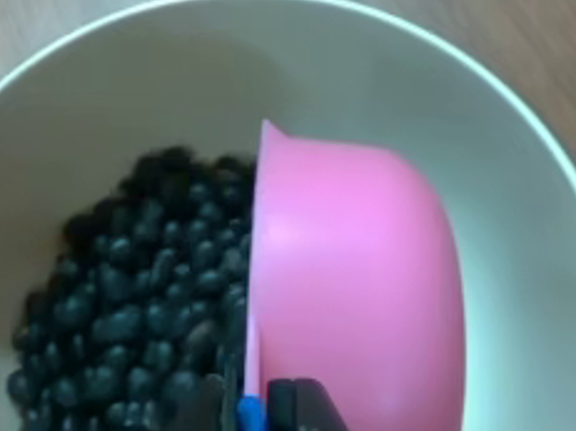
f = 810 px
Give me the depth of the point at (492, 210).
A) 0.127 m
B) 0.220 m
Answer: B)
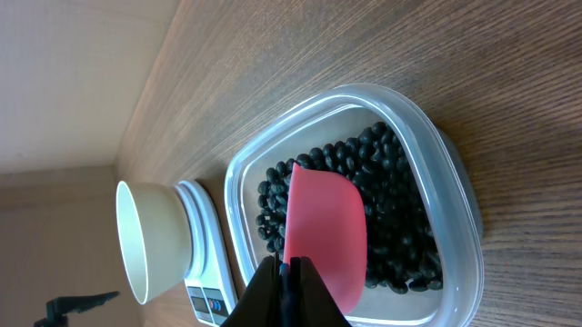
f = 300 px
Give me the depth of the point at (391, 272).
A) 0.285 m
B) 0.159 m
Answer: B)
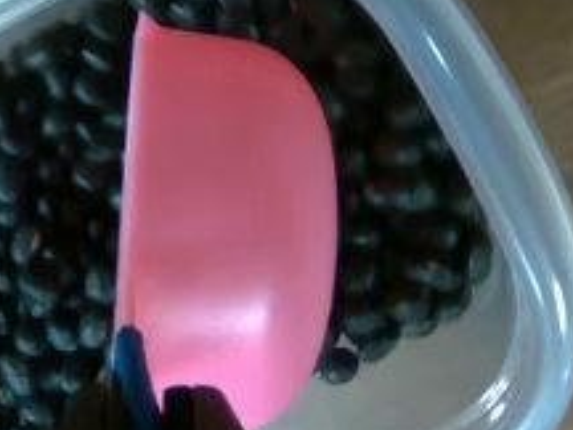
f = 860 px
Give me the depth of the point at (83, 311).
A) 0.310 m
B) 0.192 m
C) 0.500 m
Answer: B)
